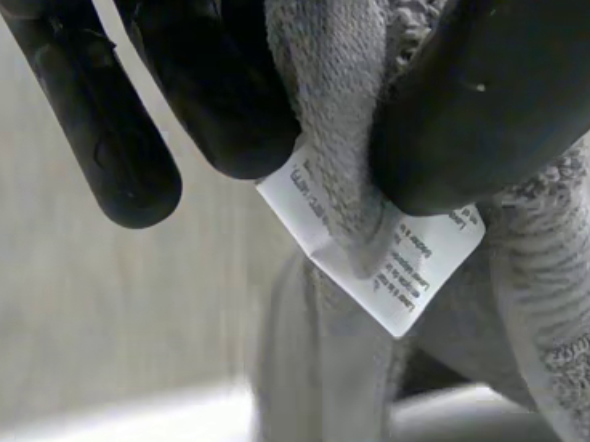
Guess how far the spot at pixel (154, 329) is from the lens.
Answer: ~59.1 centimetres
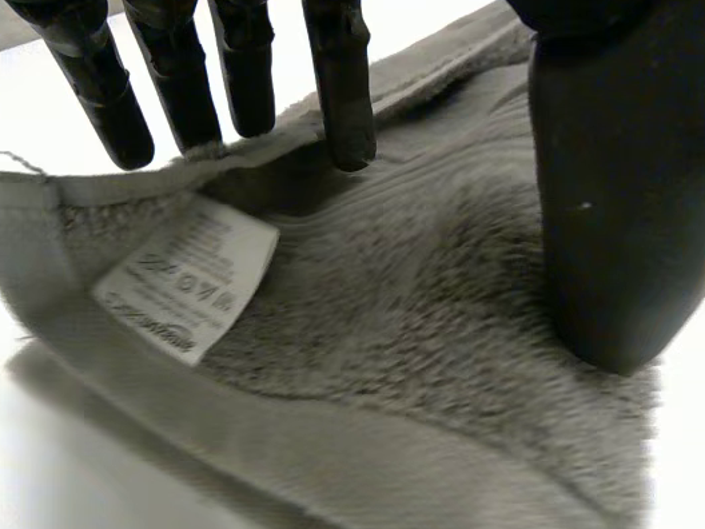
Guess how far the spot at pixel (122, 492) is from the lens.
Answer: ~13.3 centimetres
